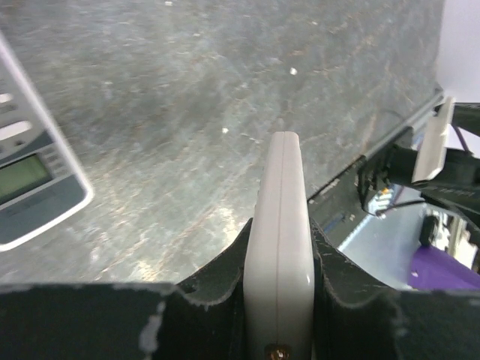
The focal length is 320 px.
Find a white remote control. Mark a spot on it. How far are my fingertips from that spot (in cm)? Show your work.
Where the fingertips would meet: pixel (282, 223), depth ≈ 14.9 cm
White remote control: pixel (282, 195), depth ≈ 10.9 cm
Forward = object depth − fingertip depth = 10.9 − 14.9 = -4.0 cm
Right of the fingertips ≈ 0.1 cm
Down from the fingertips ≈ -1.4 cm
Straight-line distance = √(forward² + right² + down²) = √((-4.0)² + 0.1² + (-1.4)²) = 4.2 cm
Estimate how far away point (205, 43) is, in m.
0.228
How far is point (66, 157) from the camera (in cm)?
16.3
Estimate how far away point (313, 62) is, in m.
0.332
